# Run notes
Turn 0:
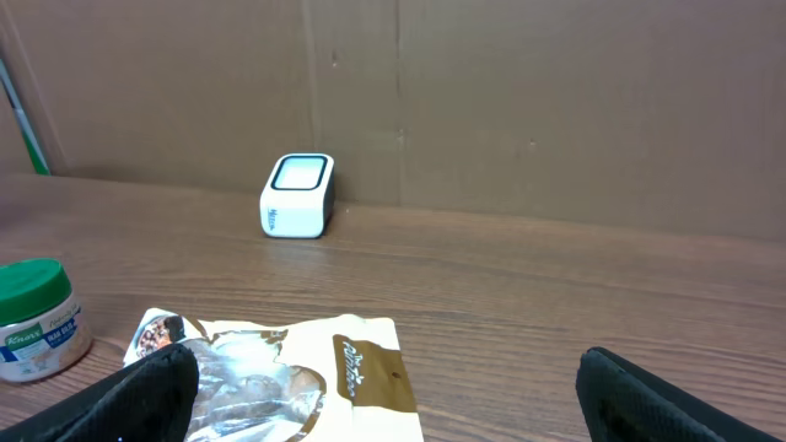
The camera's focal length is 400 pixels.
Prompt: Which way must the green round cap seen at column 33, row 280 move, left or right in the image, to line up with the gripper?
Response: right

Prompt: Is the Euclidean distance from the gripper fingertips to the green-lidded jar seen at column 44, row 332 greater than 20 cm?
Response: yes

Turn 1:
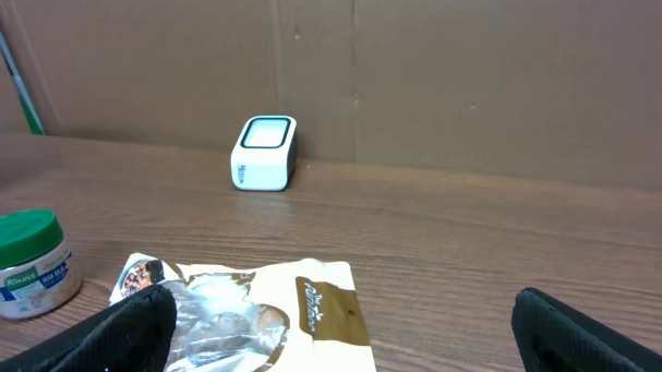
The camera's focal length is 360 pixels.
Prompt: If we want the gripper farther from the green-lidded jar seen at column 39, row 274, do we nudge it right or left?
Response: right

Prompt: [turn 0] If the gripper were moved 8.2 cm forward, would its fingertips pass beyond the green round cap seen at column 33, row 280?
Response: no

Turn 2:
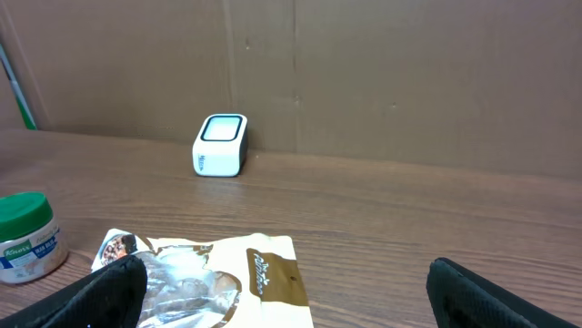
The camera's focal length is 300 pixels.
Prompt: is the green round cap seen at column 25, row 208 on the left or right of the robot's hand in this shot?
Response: left

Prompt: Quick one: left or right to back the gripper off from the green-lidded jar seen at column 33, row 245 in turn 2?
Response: right

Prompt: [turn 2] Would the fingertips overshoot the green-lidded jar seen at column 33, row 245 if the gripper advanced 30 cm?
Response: yes

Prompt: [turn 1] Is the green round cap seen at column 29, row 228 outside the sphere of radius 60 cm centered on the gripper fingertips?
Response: no

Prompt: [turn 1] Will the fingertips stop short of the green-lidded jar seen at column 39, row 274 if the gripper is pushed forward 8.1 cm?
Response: yes

